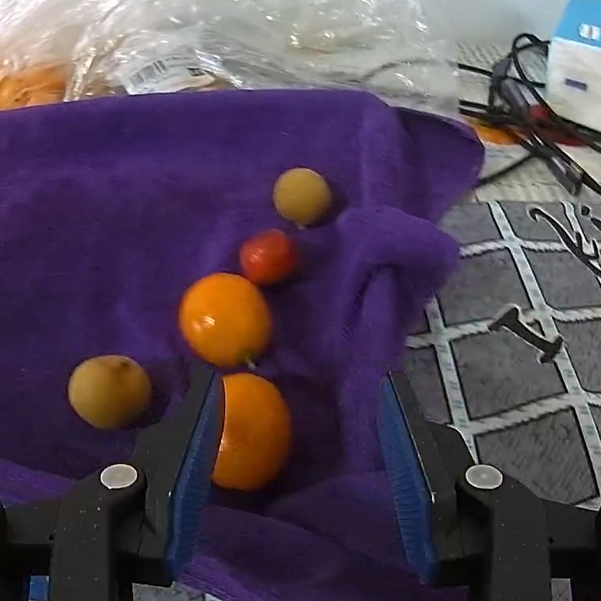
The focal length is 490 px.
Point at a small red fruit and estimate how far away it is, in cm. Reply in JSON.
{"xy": [269, 256], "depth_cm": 18.4}
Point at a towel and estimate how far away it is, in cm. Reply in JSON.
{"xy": [101, 197], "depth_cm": 24.3}
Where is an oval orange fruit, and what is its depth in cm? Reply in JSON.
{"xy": [252, 434], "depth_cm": 13.1}
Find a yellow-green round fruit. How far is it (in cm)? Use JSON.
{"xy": [109, 391], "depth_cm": 14.8}
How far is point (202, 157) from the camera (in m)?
0.251
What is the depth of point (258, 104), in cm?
24.0
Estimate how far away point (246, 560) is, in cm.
10.5
